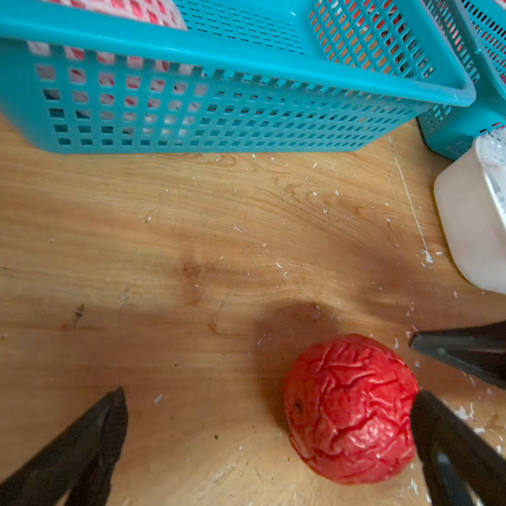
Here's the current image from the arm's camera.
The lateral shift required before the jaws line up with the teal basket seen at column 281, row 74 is 0.5 cm to the right.
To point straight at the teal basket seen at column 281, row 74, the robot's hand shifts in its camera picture up.
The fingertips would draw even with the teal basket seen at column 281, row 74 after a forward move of 8.7 cm.
